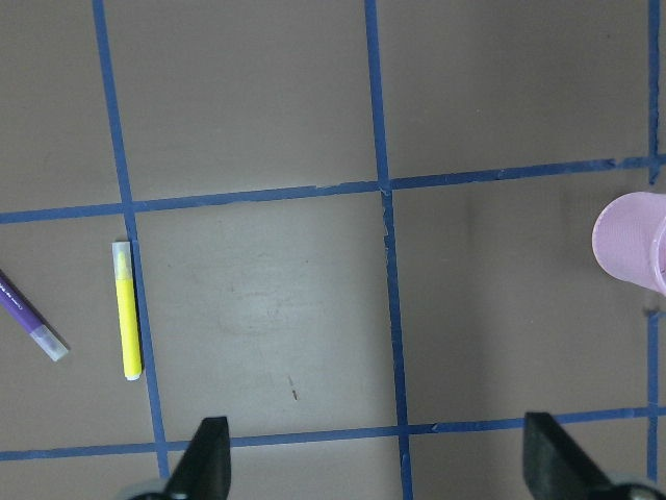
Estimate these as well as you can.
Sideways move to line up with the cup, please. [inches]
right 8.6 in

The cup — depth? [inches]
14.8 in

For alignment with the cup, how much vertical motion in the tool frame does the gripper need? [inches]
up 1.6 in

